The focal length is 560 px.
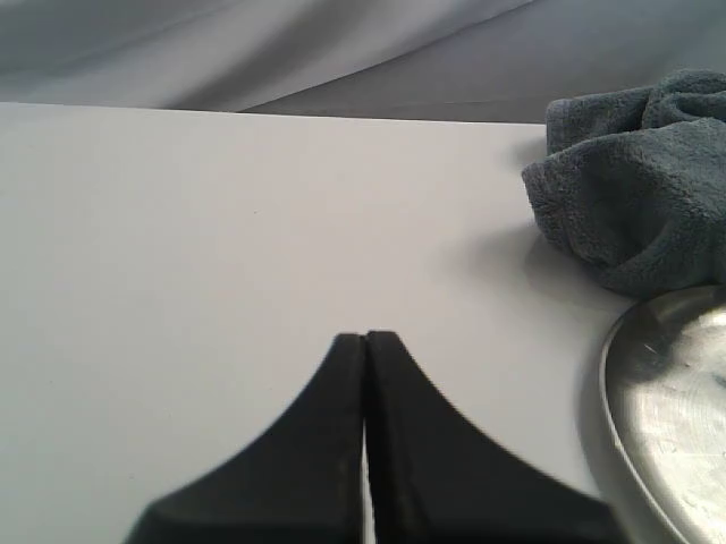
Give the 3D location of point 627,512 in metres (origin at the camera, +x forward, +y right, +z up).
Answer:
(0.263, 0.124, -0.124)

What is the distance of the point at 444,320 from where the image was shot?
0.362 meters

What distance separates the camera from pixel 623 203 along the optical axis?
35.7 centimetres

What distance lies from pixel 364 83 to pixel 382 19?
0.436 feet

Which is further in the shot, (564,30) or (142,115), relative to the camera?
(564,30)

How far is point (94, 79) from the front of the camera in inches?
42.29

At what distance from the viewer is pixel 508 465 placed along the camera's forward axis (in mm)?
69

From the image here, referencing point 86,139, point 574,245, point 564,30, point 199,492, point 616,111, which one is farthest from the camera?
point 564,30

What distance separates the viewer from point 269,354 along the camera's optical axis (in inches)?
13.33

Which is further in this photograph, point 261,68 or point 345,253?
point 261,68

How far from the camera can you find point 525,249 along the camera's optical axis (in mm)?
427

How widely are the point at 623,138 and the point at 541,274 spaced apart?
107mm

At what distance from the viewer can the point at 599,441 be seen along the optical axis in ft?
0.964

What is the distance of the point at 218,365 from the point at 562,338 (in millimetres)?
213

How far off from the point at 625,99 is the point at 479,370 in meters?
0.260

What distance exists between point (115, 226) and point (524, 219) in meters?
0.330

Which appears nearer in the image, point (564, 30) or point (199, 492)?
point (199, 492)

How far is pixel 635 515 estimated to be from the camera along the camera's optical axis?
0.261 m

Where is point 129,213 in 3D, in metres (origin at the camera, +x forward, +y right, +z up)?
(0.460, -0.189, 0.027)

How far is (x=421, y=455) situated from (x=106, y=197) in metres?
0.470

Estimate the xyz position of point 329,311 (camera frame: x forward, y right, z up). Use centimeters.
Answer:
(36.8, -2.1, -4.2)

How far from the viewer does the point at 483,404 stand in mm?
312

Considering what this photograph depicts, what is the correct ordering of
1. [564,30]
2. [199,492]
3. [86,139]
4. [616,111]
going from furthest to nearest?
1. [564,30]
2. [86,139]
3. [616,111]
4. [199,492]
